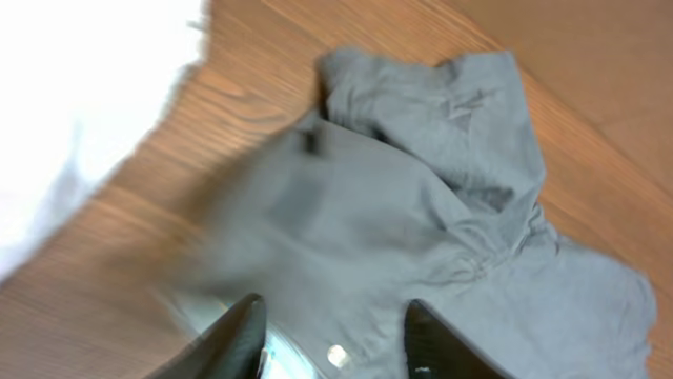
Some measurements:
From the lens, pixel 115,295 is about 0.240 m away.
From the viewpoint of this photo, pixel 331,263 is 0.301 m away.
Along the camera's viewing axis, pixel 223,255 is 0.272 m out.
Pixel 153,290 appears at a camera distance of 0.250 m.
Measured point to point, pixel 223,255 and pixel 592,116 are 0.545 m apart.
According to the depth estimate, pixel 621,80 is 0.428 m from the camera.
